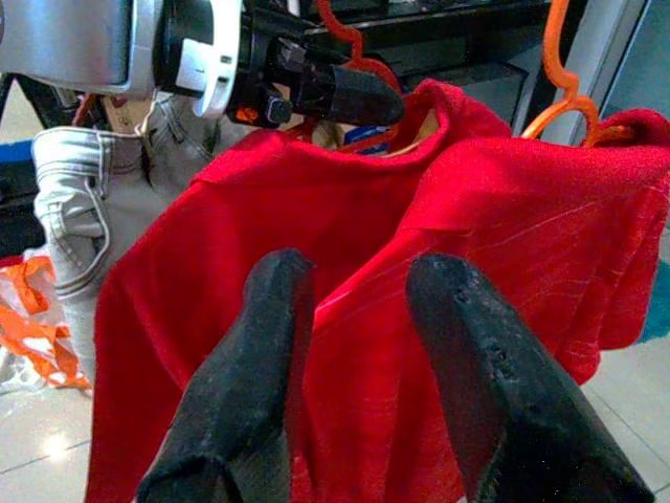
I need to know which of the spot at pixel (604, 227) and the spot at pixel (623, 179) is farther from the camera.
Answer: the spot at pixel (604, 227)
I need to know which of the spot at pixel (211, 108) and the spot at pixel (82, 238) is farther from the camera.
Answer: the spot at pixel (82, 238)
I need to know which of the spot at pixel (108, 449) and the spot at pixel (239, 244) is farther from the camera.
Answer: the spot at pixel (108, 449)
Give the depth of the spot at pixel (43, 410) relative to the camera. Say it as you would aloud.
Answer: ninety-one centimetres
